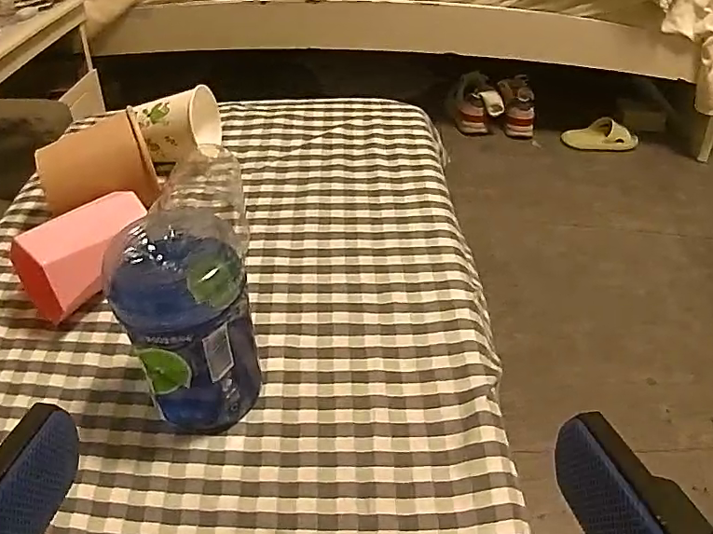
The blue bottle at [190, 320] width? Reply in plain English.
roughly 62 millimetres
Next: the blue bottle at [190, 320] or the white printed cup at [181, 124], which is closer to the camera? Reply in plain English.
Looks like the blue bottle.
